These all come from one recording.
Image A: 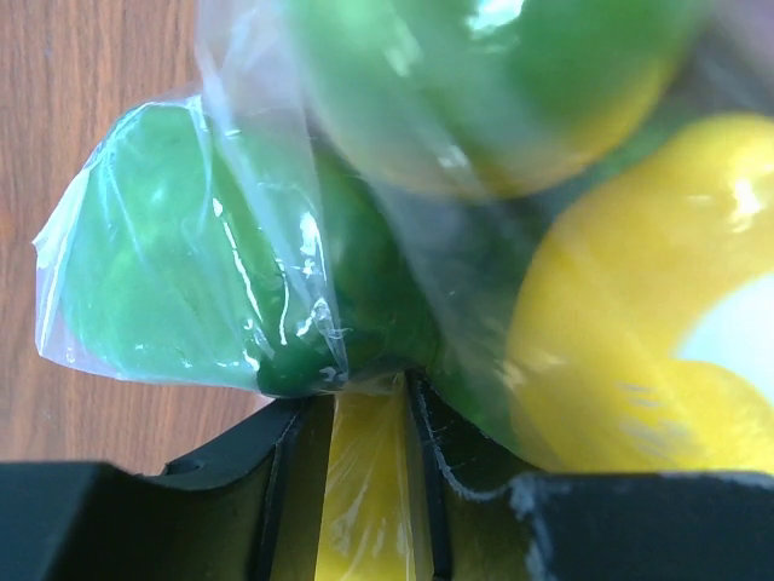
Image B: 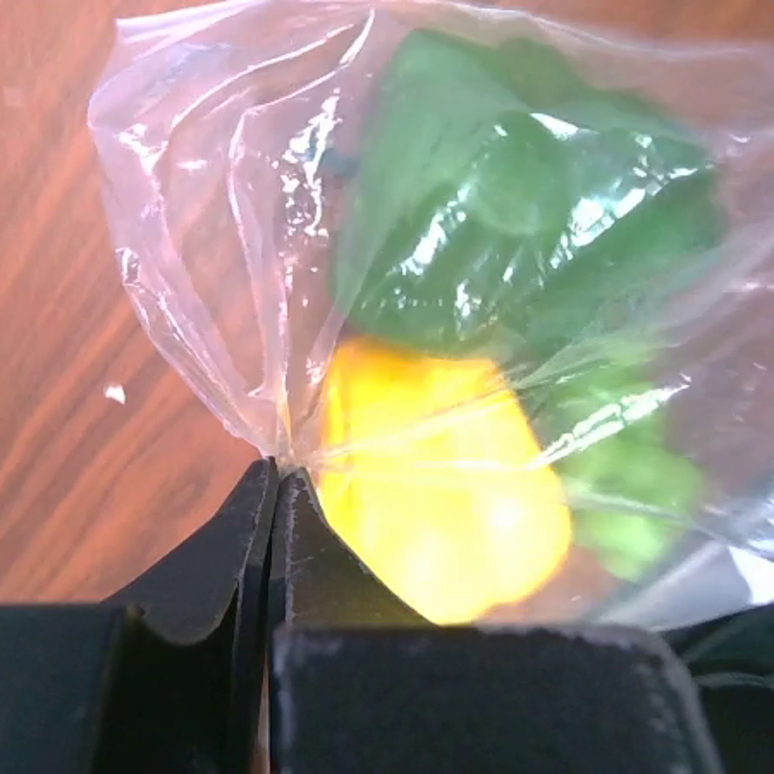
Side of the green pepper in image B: right.
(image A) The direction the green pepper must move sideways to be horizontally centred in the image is right.
